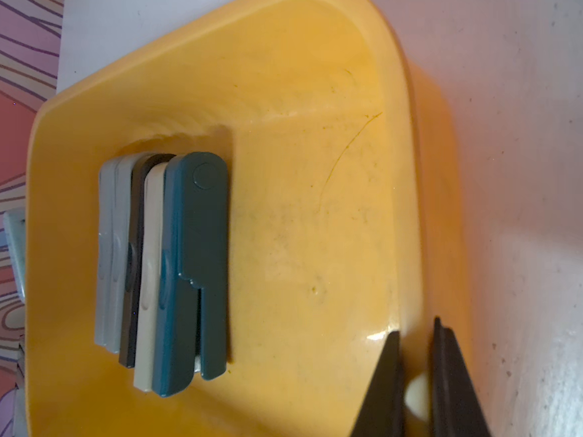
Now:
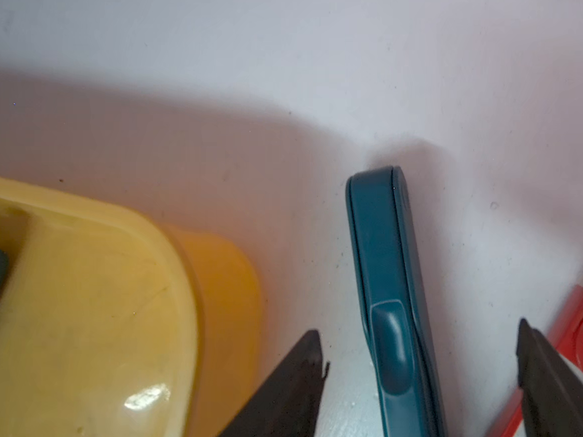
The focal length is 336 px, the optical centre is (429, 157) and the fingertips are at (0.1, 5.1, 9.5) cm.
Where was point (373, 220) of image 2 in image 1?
out of view
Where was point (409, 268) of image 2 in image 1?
out of view
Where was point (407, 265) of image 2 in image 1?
out of view
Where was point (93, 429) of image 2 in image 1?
[323, 286]
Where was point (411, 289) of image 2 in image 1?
out of view
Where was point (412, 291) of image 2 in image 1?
out of view
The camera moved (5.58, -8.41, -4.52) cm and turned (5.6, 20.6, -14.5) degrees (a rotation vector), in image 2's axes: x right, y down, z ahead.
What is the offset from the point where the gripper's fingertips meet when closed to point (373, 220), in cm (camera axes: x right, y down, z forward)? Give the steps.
In image 1: out of view, so can't triangulate
Depth: about 16.0 cm
Right of the camera: about -2.6 cm
Down from the camera: about 2.8 cm
From the fingertips = (right, down, depth) - fingertips = (-2.6, 2.8, 16.0) - (0.1, 5.1, 9.5) = (-2.7, -2.3, 6.5) cm
Between the fingers? no
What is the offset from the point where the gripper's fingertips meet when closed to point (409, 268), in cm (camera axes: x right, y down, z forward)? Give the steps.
In image 1: out of view, so can't triangulate
Depth: about 15.5 cm
Right of the camera: about -0.9 cm
Down from the camera: about 4.8 cm
From the fingertips = (right, down, depth) - fingertips = (-0.9, 4.8, 15.5) - (0.1, 5.1, 9.5) = (-1.0, -0.3, 6.0) cm
Between the fingers? no
